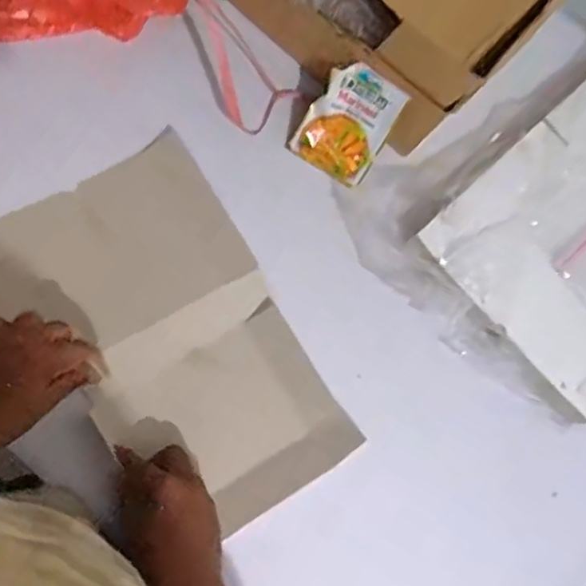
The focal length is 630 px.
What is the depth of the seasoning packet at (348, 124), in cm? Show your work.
Opposite edges: (377, 73), (320, 170)
Actual size ~ 10.9 cm
Size in pixels = sqrt((377 - 320)**2 + (170 - 73)**2) = 113 px
Depth = focal length * actual size / size in pixels = 630 * 10.9 / 113 = 60.8 cm
